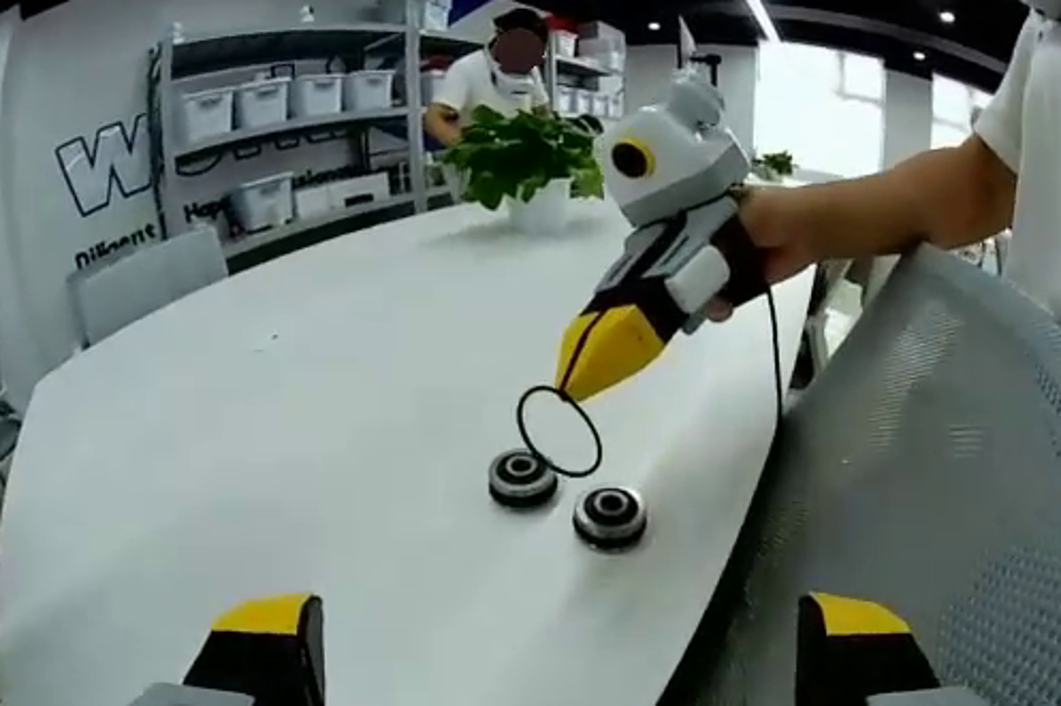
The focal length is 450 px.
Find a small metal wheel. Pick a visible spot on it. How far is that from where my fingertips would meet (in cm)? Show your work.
Where the fingertips would meet: at (592, 610), depth ≈ 11.6 cm
Small metal wheel: at (524, 483), depth ≈ 27.3 cm
Forward = object depth - fingertip depth = 27.3 - 11.6 = 15.7 cm
Right of the fingertips ≈ -3.8 cm
Down from the fingertips ≈ -0.7 cm
Distance = √(forward² + right² + down²) = √(15.7² + (-3.8)² + (-0.7)²) = 16.2 cm
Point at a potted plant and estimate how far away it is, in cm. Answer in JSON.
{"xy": [528, 158], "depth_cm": 85.1}
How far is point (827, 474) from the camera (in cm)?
25.7
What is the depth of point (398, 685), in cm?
17.2
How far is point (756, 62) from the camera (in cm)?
392.8
